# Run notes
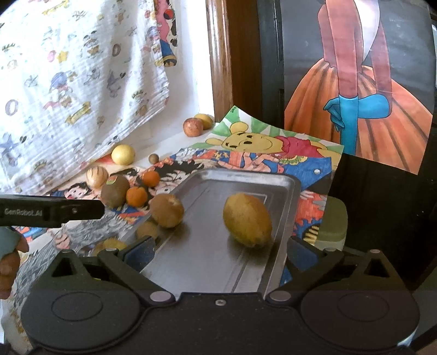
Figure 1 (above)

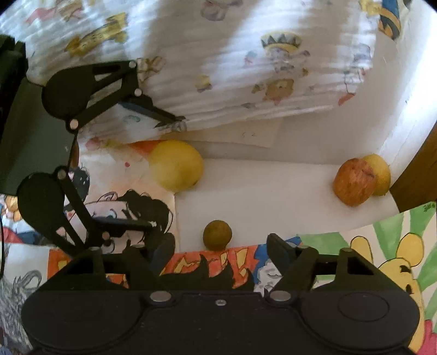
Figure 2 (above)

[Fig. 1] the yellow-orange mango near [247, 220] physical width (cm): 5
